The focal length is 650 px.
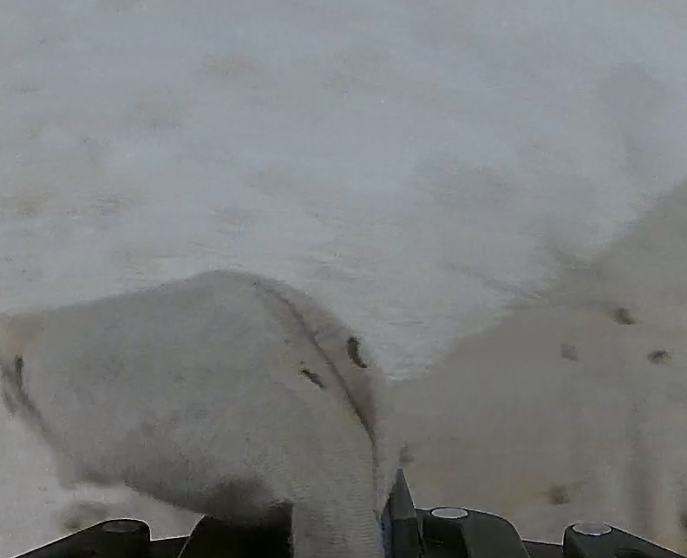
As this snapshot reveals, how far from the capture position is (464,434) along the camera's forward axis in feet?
0.783

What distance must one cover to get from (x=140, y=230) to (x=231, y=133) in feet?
0.245

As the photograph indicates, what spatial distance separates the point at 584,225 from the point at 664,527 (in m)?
0.133

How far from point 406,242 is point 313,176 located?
6.6cm

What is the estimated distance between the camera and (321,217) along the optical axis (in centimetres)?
31.2

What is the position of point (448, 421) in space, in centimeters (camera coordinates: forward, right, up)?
(24.2, 4.0, -5.4)

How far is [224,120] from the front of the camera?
366mm

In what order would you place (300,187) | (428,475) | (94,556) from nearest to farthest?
(94,556) < (428,475) < (300,187)

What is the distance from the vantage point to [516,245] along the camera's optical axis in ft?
0.903

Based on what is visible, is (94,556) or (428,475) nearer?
(94,556)

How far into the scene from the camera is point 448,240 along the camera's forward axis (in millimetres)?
286

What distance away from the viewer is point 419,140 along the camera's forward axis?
32.0 centimetres

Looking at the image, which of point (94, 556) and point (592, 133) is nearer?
point (94, 556)

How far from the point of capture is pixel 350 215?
0.308 meters

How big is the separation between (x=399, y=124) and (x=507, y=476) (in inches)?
7.35

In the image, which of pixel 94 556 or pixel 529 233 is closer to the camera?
pixel 94 556

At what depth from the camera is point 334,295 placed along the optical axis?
0.287 metres

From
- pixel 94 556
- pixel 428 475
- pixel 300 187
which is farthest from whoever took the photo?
pixel 300 187

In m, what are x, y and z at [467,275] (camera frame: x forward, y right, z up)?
(0.274, 0.053, 0.002)

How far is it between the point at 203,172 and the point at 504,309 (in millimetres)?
183

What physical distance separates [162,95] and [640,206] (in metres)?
0.290

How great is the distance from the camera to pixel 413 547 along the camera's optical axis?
0.095 m

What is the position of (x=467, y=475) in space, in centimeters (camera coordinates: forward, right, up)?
(23.0, 4.6, -7.3)
